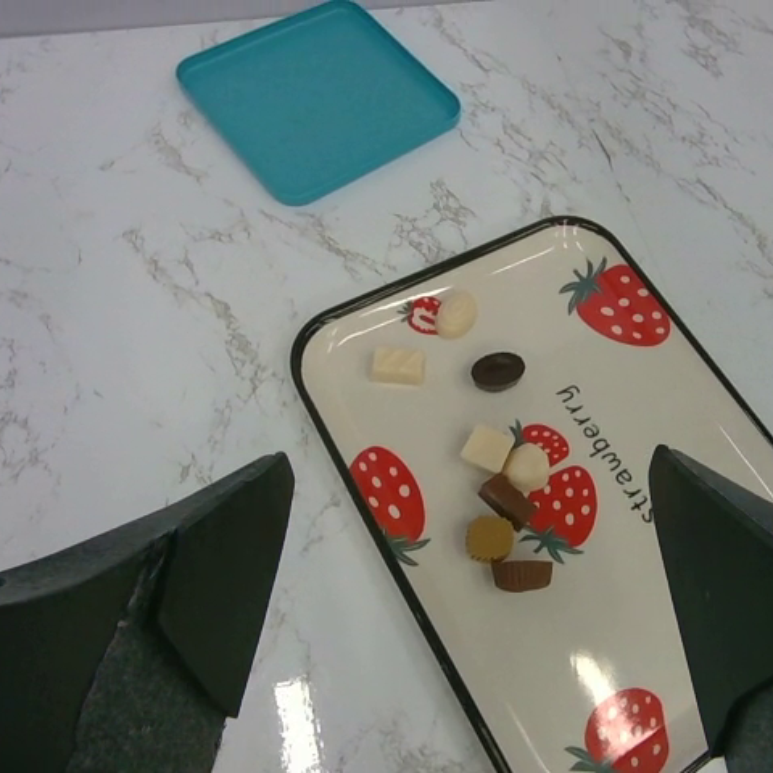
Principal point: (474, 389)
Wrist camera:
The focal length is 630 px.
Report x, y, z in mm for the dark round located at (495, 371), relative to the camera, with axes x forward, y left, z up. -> (425, -14, 12)
